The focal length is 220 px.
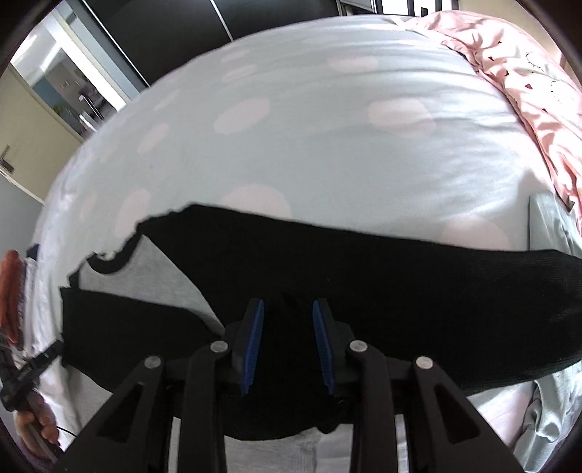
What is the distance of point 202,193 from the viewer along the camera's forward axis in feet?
0.665

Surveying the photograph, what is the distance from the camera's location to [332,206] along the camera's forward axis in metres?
0.162

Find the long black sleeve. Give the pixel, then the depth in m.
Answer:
[400, 273], 0.127 m

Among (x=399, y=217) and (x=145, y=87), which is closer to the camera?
(x=399, y=217)

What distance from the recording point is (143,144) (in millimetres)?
294

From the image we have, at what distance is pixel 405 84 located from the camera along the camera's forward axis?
7.40 inches

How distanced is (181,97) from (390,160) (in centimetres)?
40.0

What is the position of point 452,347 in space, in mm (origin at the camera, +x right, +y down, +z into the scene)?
(102, 64, 100)

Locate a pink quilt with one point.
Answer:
[538,91]

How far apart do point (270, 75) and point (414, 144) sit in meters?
0.235

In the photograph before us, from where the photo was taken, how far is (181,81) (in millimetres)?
375

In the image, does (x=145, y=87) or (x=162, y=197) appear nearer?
(x=162, y=197)

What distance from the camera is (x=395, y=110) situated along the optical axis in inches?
7.01

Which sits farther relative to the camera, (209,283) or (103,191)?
(103,191)

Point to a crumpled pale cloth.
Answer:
(546, 411)

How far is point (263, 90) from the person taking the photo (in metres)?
0.244

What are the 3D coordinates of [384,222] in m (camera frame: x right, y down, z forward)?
(0.067, -0.016, 0.147)

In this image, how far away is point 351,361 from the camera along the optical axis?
7.3 centimetres

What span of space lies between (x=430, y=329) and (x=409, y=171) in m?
0.120

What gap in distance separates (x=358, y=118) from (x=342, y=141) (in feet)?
0.121
